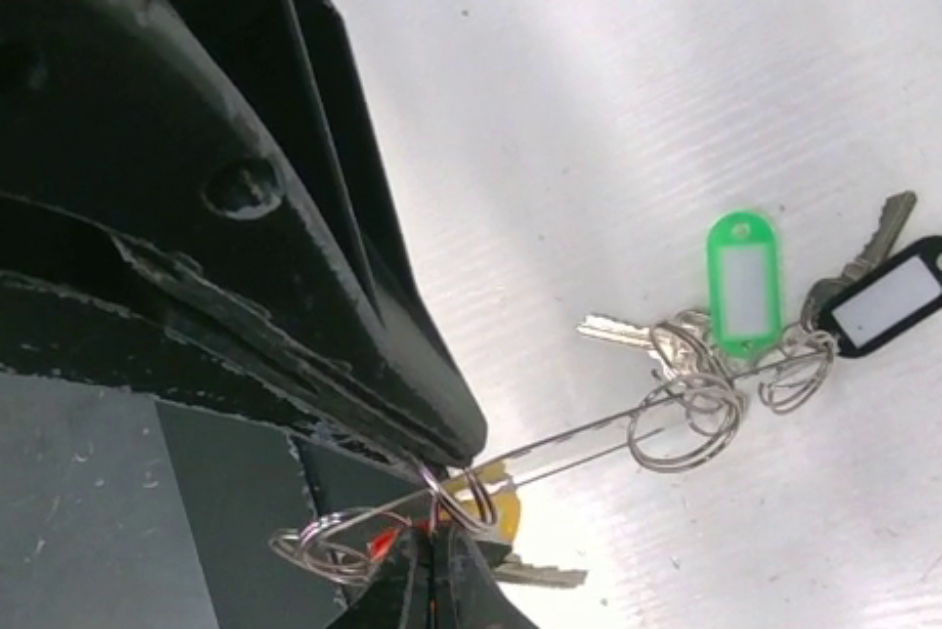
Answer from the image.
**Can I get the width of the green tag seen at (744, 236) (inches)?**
0.9

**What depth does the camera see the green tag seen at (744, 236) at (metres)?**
0.294

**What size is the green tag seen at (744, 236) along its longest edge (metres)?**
0.049

